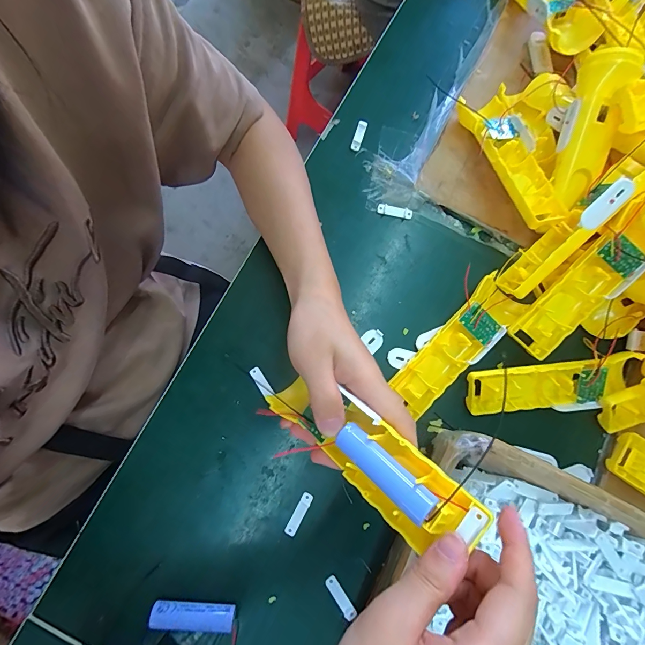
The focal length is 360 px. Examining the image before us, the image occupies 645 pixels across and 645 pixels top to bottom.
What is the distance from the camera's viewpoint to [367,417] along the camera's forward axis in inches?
9.01

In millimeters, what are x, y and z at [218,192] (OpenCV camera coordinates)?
(-320, -401, 1122)

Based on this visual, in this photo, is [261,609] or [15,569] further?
[15,569]

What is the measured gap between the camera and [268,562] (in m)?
0.316

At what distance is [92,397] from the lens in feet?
1.201

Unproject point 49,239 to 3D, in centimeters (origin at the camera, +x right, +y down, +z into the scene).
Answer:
(-17.6, -5.3, 23.4)

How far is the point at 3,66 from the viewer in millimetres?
170

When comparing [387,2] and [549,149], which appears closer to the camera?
[549,149]

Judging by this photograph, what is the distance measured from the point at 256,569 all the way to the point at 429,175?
42.0cm

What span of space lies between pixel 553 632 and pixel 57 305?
1.396 feet

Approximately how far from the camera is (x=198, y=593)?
0.306 meters

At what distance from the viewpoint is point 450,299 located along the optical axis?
368 mm

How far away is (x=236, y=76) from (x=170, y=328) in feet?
0.858

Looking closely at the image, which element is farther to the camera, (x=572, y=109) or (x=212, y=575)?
(x=572, y=109)

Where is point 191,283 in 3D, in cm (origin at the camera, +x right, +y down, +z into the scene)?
(-17.1, -5.1, 47.6)

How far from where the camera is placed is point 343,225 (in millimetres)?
382

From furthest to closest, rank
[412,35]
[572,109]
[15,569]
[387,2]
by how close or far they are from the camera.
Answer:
1. [15,569]
2. [387,2]
3. [412,35]
4. [572,109]

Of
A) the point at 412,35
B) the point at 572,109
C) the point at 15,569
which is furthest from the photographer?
the point at 15,569

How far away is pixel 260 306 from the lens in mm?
354

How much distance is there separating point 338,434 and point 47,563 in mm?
1064

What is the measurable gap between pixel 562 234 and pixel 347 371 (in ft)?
0.878

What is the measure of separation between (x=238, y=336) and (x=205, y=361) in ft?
0.129

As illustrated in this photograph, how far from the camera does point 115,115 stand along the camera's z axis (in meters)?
0.224
